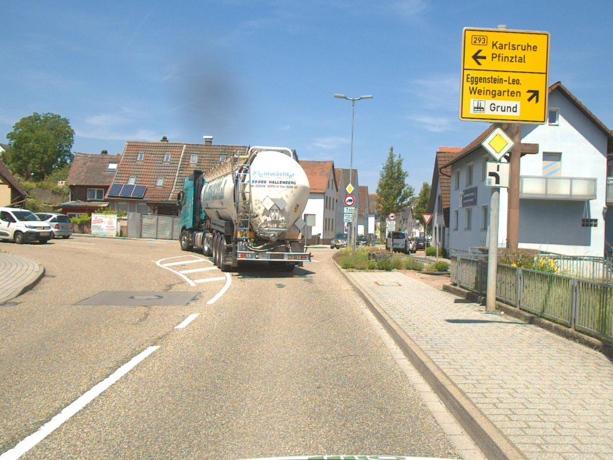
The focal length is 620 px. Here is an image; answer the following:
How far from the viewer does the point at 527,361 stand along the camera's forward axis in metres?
6.65

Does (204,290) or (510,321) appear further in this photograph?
(204,290)

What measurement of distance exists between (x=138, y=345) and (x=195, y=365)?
1554 millimetres

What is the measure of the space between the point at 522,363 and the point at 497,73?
220 inches

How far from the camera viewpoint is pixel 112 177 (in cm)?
5726

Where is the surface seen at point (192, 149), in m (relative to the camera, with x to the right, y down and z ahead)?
(-10.56, -7.10, 57.45)

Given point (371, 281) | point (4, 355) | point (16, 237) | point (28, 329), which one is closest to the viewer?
point (4, 355)

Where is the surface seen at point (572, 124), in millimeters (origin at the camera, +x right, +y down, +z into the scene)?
(13461, -5080, 30961)

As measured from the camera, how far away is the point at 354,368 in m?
6.77

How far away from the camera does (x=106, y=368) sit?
22.3 feet

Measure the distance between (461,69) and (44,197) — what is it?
69611 mm

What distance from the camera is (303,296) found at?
1401 cm

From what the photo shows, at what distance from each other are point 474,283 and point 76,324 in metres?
7.56

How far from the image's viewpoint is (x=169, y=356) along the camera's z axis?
7.43 metres

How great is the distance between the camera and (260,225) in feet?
61.1

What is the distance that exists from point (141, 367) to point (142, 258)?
20320 mm

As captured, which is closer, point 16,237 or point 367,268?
point 367,268

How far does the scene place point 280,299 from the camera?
1333 centimetres

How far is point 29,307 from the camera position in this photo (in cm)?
1201

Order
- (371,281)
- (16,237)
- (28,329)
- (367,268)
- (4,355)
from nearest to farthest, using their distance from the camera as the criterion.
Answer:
(4,355), (28,329), (371,281), (367,268), (16,237)

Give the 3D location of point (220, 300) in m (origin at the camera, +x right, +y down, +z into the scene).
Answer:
(-1.82, 1.43, 13.17)

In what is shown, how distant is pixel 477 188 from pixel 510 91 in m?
25.4

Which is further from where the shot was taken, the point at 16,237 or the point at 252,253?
the point at 16,237
